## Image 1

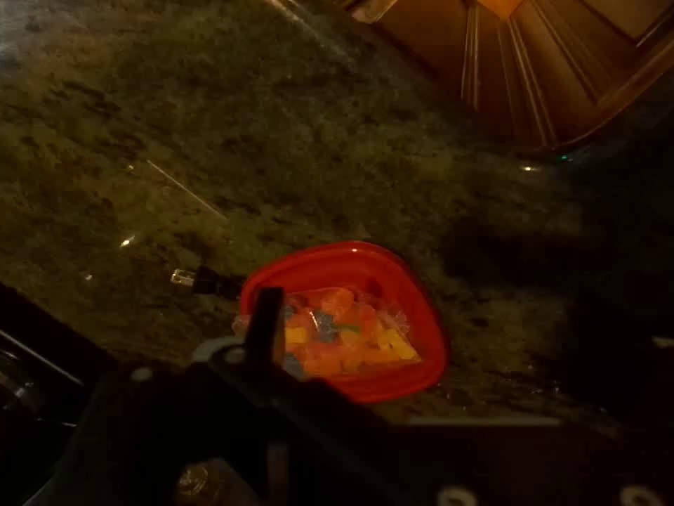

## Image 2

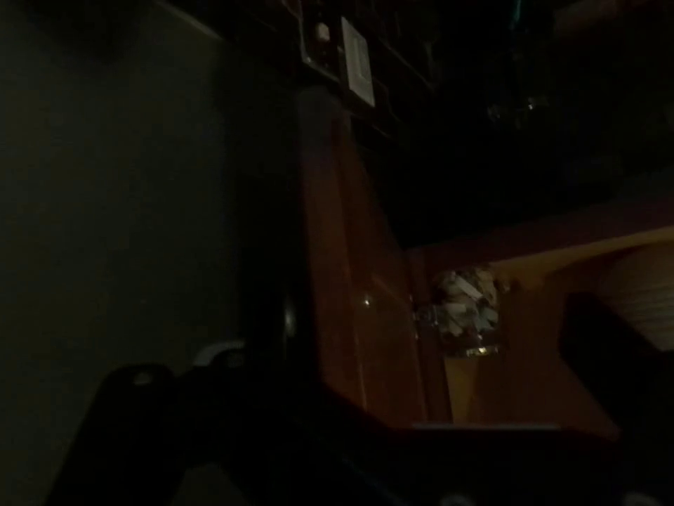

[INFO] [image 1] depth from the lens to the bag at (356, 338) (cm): 37.8
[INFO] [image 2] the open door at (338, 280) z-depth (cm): 21.5
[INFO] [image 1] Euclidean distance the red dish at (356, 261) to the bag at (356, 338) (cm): 6.0
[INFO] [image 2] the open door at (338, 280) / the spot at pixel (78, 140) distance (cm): 25.8
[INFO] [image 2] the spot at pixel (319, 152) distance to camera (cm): 22.7
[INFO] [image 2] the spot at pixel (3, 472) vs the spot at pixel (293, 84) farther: spot at pixel (293, 84)
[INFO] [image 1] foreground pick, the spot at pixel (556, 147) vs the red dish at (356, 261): spot at pixel (556, 147)
